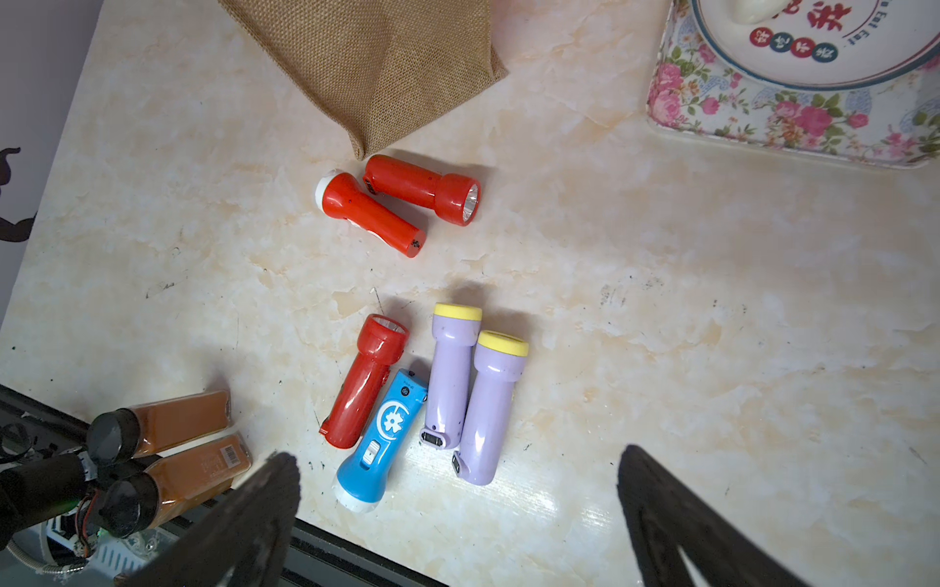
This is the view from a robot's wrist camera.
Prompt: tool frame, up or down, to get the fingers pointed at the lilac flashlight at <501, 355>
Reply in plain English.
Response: It's down in the gripper's frame.

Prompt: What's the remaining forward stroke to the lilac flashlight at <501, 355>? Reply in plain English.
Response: 16.3 cm ahead.

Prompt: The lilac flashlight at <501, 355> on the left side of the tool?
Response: nope

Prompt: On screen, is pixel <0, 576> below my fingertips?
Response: Yep.

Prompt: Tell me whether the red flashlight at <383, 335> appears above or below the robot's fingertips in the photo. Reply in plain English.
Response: In the photo, the red flashlight at <383, 335> is above the robot's fingertips.

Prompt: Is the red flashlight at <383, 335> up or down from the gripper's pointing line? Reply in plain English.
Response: Go down.

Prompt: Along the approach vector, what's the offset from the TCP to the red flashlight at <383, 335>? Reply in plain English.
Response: Around 19.1 cm forward.

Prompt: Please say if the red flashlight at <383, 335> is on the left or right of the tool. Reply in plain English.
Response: The red flashlight at <383, 335>? left.

